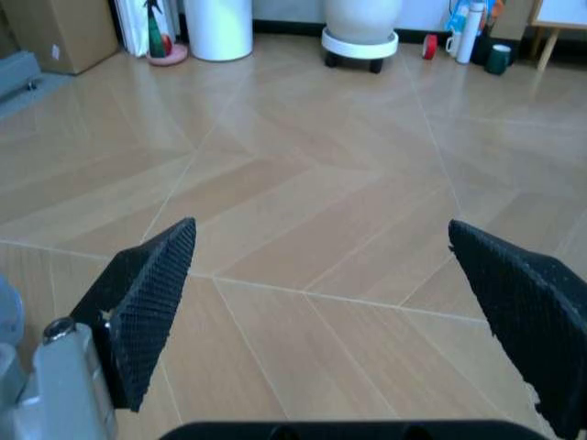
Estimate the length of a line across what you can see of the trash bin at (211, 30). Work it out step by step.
Real size ≈ 32.8 cm
Edges: (188, 30), (251, 30)
Size in the image = 251 - 188 = 63 px
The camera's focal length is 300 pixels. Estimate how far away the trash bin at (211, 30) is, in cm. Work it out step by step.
Distance from the camera = focal length * real size / size in the image = 300 * 32.8 / 63 = 156.2 cm
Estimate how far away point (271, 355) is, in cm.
54.1
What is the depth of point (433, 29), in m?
1.801
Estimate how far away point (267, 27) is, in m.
1.945
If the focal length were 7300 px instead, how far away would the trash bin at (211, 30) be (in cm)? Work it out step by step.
Distance from the camera = focal length * real size / size in the image = 7300 * 32.8 / 63 = 3800.6 cm
